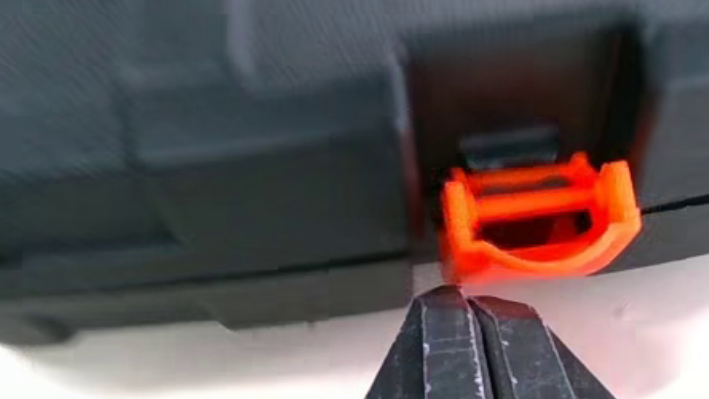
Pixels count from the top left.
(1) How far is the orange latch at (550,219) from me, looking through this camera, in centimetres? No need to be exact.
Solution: 10
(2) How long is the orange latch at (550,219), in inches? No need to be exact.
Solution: 1
